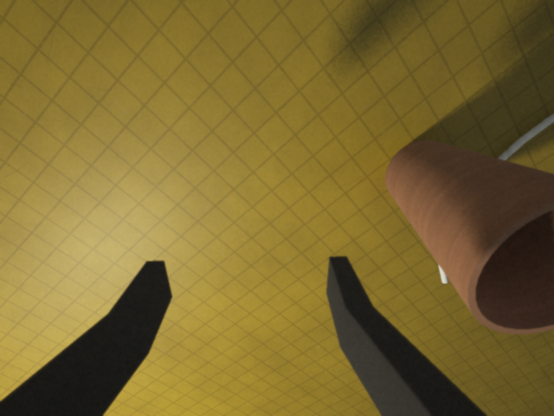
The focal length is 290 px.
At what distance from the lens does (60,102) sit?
174mm

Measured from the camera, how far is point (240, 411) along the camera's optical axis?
0.33 m

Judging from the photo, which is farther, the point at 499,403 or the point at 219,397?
the point at 499,403

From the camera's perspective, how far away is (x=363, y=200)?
0.703ft

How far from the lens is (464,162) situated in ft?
0.47

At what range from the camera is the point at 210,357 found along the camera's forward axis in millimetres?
285

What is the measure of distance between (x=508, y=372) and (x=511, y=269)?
26.8cm

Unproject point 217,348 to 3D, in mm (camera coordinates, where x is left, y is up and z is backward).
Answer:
(58, -137, -280)

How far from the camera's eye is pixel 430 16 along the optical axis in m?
0.16

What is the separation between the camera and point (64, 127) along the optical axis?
18.1 cm

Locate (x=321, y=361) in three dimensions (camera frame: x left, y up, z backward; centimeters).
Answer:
(-4.6, -15.8, -29.7)

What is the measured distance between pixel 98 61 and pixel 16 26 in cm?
4.2

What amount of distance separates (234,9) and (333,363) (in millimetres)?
315

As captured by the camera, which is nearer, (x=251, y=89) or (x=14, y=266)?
(x=251, y=89)

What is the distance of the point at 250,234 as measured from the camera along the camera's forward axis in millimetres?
223

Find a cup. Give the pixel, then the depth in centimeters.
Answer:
[473, 224], 11.2 centimeters

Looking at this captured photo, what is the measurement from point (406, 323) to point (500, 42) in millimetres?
234

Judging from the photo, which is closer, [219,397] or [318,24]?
[318,24]
